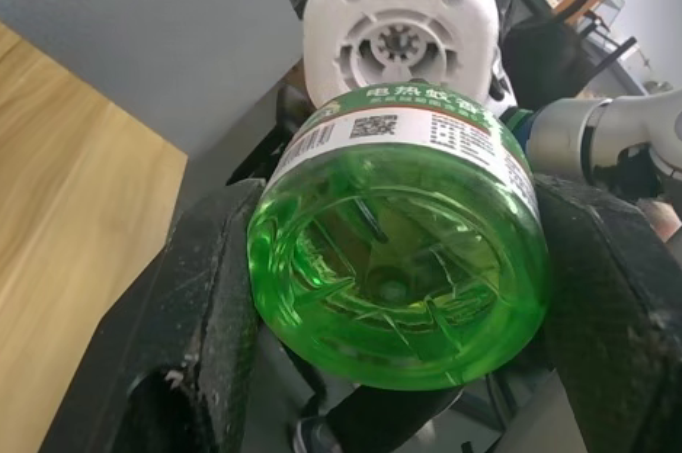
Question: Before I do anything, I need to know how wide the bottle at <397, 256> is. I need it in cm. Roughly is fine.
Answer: 4 cm.

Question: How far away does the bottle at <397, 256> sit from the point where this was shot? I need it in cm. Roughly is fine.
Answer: 9 cm.

